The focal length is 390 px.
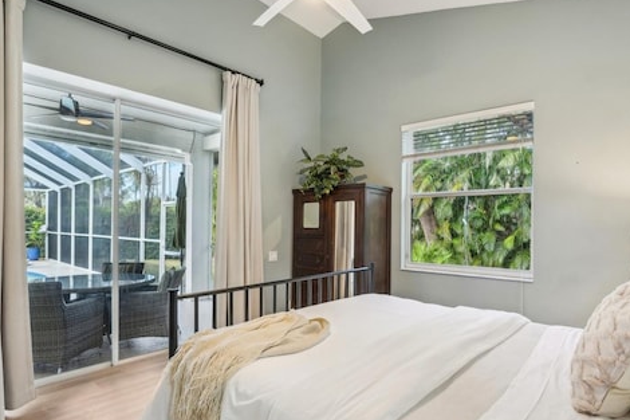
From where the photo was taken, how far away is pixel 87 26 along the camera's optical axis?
9.89 feet

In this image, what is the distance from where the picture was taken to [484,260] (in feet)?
11.5

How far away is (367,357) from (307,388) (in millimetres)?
319

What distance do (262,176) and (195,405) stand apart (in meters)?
2.94

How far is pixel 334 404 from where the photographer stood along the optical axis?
1.15 metres

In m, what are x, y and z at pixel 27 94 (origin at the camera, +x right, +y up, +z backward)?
(-2.05, 0.82, -3.01)

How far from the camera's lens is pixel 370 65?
4.30 meters

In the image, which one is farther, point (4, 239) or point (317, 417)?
point (4, 239)

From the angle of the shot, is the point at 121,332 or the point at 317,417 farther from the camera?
the point at 121,332

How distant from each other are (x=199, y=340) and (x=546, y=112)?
313cm

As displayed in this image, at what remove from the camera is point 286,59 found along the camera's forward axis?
443cm

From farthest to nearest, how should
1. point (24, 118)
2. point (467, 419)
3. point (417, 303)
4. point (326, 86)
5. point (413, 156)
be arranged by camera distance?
point (326, 86) > point (413, 156) > point (24, 118) > point (417, 303) > point (467, 419)

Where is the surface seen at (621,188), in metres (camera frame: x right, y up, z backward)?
(2.32, 0.16, -2.76)

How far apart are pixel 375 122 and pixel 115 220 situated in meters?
2.69

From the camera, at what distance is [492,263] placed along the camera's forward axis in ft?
11.3

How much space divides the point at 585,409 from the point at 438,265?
2.76 metres

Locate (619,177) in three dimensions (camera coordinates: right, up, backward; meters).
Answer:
(2.31, 0.24, -2.77)

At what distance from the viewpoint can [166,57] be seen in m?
3.44

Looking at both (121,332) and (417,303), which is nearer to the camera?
(417,303)

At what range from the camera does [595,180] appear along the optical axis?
9.40ft

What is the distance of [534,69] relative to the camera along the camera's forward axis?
10.5 feet

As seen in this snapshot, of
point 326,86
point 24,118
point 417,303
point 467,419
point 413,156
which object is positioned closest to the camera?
point 467,419

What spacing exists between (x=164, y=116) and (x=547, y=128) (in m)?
3.39
